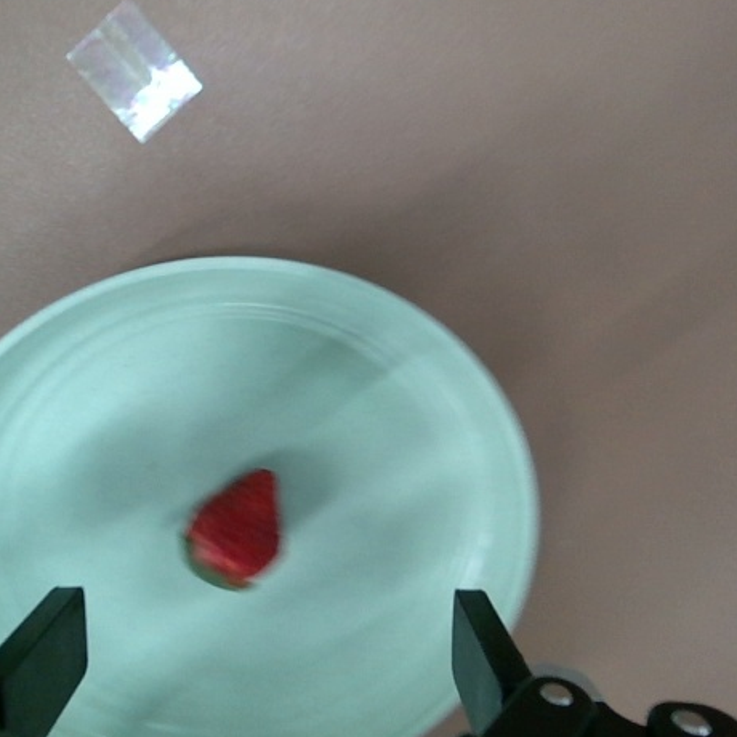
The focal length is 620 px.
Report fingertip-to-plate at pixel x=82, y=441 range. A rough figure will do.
I'd put it at 0.08 m.
